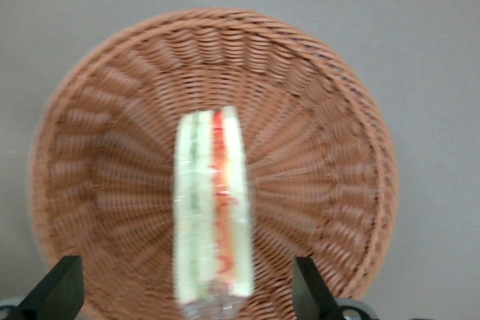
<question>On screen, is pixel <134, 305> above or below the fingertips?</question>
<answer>below</answer>
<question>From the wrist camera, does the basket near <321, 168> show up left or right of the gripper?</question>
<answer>right</answer>
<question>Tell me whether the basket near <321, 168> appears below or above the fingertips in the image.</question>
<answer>above</answer>
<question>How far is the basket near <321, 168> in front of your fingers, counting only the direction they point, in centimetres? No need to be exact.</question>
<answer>16</answer>
